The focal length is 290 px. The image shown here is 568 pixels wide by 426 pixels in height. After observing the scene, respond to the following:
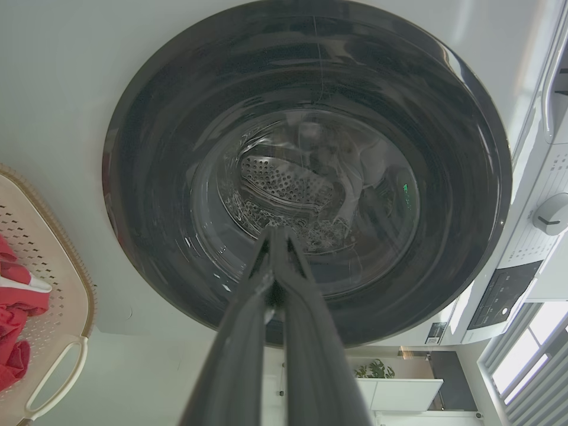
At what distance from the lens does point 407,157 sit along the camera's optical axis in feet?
1.063

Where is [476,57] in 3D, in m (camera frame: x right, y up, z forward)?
(0.195, 0.158, 0.298)

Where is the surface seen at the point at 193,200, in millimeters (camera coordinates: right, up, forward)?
(-123, 18, 396)

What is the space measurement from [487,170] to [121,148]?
0.398m

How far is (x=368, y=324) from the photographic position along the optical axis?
455 millimetres

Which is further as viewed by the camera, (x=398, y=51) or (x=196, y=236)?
(x=196, y=236)

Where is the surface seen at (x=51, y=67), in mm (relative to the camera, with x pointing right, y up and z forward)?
(-257, 162, 306)

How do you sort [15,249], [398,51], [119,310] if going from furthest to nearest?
[119,310] → [15,249] → [398,51]

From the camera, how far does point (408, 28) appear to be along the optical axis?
0.269 meters

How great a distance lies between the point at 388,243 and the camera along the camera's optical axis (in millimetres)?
397

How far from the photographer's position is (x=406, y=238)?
37.8 centimetres

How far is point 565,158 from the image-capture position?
1.184 feet

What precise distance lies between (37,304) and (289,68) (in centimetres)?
47.7

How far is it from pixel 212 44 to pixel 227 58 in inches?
0.74

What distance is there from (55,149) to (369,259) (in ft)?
1.476

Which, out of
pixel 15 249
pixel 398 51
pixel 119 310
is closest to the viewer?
pixel 398 51

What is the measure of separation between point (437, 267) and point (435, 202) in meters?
0.095

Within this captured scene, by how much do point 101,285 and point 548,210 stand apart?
2.298 ft

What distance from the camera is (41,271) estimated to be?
395mm

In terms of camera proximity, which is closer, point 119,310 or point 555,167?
point 555,167

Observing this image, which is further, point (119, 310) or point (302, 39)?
point (119, 310)

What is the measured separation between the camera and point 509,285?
48.3 cm

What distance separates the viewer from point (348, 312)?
1.514ft
